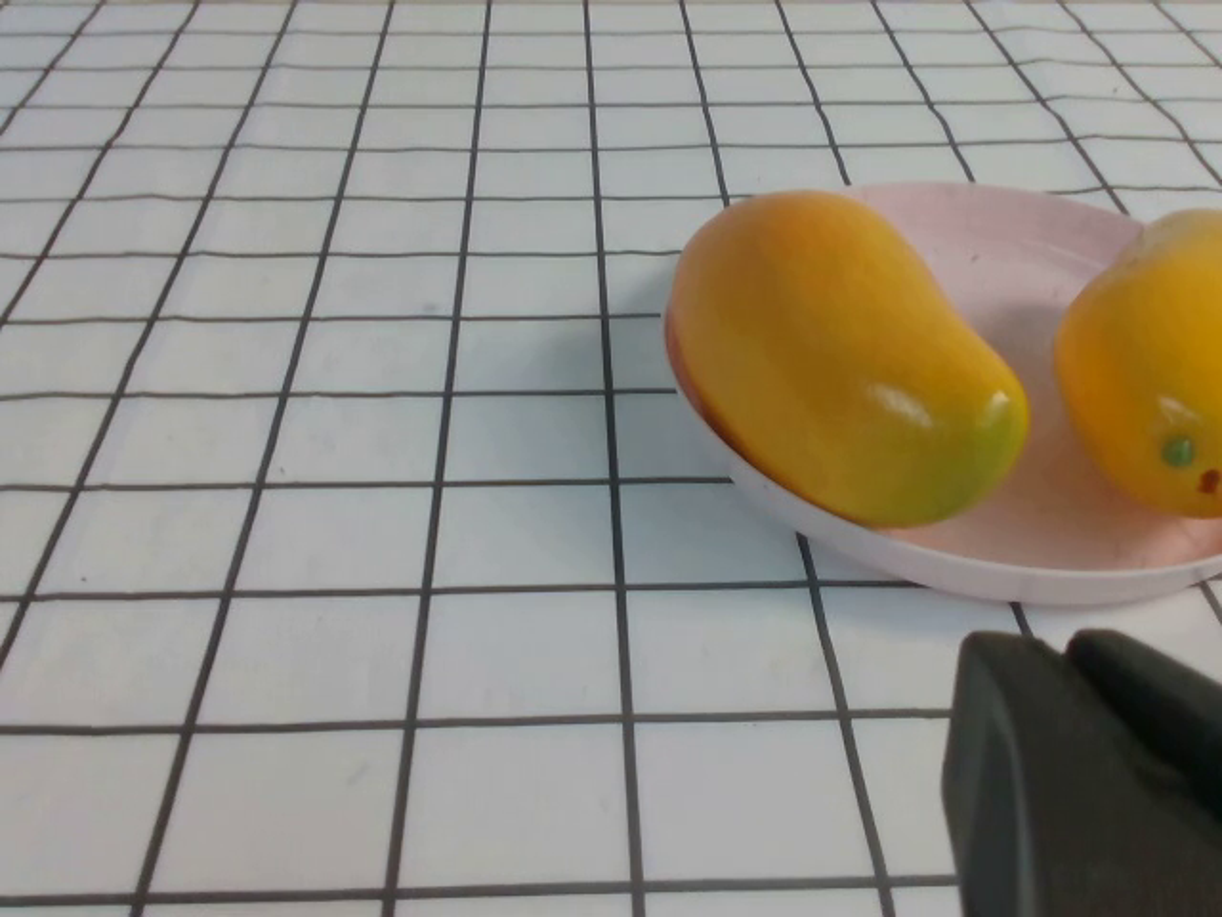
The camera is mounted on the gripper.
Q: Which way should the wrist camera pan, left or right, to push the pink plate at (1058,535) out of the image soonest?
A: left
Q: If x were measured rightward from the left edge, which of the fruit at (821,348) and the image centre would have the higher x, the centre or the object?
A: the object
